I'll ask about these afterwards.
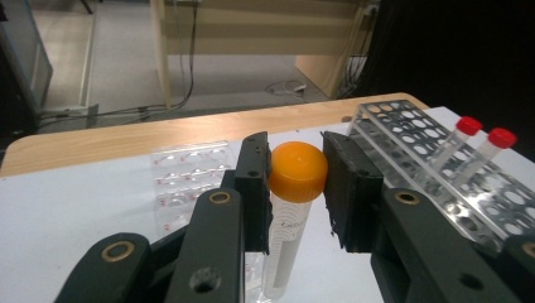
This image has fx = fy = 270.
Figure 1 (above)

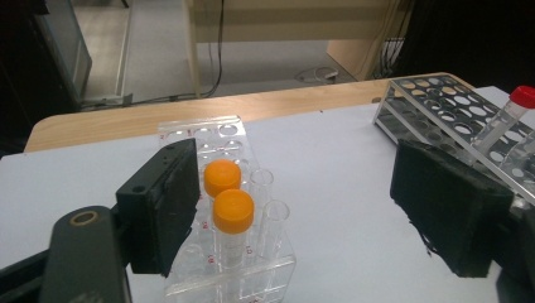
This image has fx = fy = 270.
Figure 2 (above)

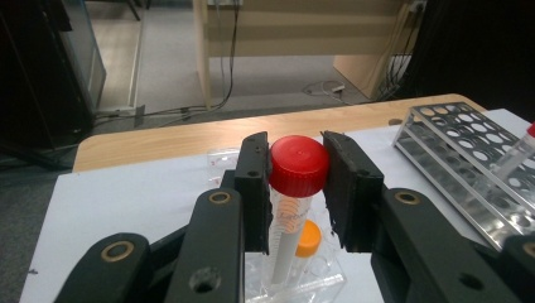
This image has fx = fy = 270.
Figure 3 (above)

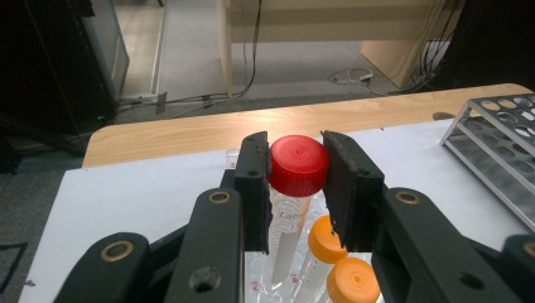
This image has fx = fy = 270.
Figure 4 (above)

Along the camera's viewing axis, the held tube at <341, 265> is 5 inches out.
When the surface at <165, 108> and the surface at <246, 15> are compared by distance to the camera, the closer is the surface at <246, 15>.
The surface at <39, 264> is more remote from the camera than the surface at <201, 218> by 6 inches.
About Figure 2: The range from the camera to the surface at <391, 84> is 14 inches.
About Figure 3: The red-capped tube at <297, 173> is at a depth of 4 inches.
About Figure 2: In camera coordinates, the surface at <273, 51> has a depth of 89 inches.
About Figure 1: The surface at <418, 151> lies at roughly 13 inches from the camera.
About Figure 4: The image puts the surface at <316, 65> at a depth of 81 inches.
